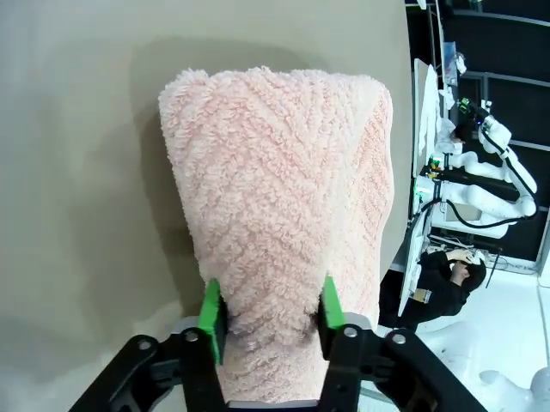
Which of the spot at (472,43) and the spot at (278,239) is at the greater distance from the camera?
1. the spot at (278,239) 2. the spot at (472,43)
2
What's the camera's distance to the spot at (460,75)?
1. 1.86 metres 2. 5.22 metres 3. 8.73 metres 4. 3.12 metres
4
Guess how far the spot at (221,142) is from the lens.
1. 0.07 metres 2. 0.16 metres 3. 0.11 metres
3
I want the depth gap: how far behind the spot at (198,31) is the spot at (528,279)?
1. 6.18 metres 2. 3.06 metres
2
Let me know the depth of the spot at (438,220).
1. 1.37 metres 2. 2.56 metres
2
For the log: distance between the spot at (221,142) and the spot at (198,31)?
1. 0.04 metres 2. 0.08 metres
2
